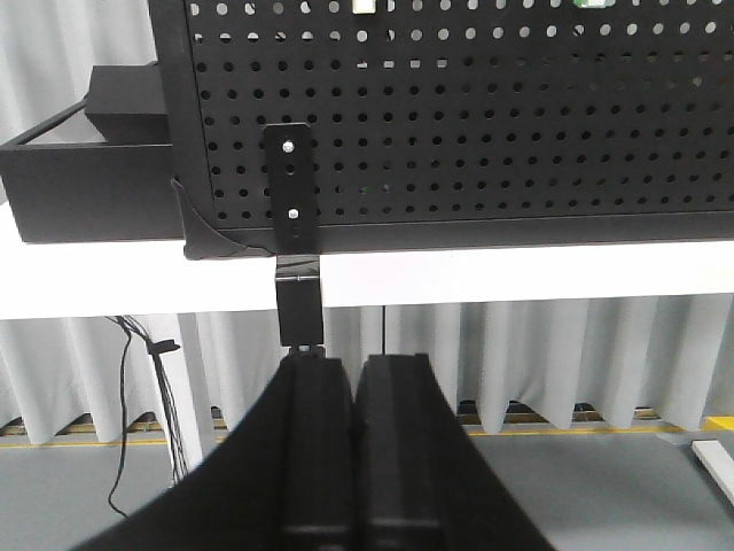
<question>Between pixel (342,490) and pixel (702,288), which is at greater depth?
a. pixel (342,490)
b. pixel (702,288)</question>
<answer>b</answer>
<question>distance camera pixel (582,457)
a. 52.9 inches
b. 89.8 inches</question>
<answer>a</answer>
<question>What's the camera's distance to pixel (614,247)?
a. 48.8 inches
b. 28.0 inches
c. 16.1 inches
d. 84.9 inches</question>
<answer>c</answer>
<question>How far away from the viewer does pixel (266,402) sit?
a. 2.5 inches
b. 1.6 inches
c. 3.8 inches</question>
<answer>c</answer>
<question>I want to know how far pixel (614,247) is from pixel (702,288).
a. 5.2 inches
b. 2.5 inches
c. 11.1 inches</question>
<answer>b</answer>
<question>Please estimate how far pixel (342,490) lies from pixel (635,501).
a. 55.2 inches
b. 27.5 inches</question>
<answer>a</answer>
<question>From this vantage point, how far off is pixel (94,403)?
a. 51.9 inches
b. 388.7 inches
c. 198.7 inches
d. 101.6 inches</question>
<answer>a</answer>
